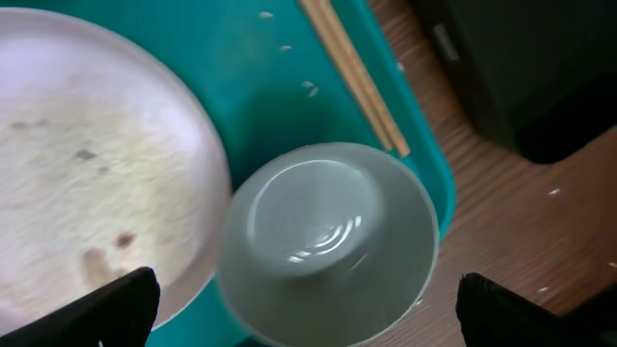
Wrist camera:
the depth at point <224, 27>? Answer: 17.5 centimetres
Tell me the distance from the viewpoint to point <205, 86>. Answer: 18.1 centimetres
Is point <428, 170> out past 40 centimetres from the camera? Return a boolean. Answer: False
Can you tell how far point <362, 89> is from the camera? Answer: 19.0 centimetres
Need depth of point <73, 75> from the camera. Answer: 16.2 centimetres
